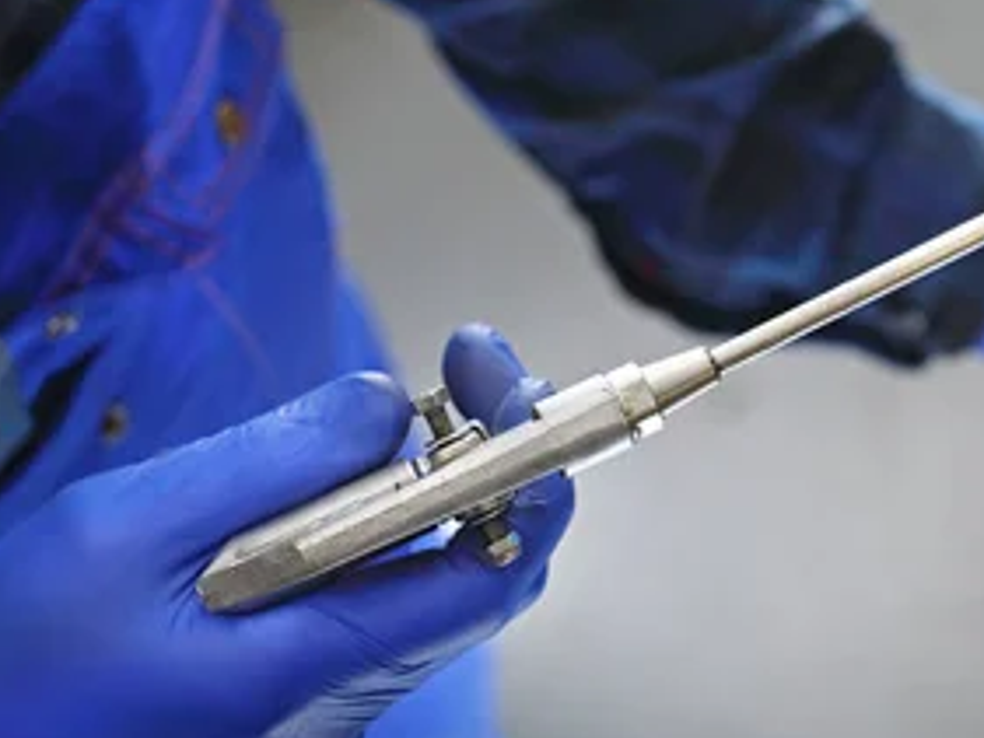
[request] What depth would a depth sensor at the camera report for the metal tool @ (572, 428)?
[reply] roughly 65.2 centimetres
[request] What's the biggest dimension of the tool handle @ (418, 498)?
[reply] roughly 9.9 centimetres
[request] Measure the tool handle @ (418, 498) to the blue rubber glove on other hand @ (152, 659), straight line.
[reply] roughly 9.3 centimetres
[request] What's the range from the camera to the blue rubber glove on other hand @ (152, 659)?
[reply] roughly 70.9 centimetres
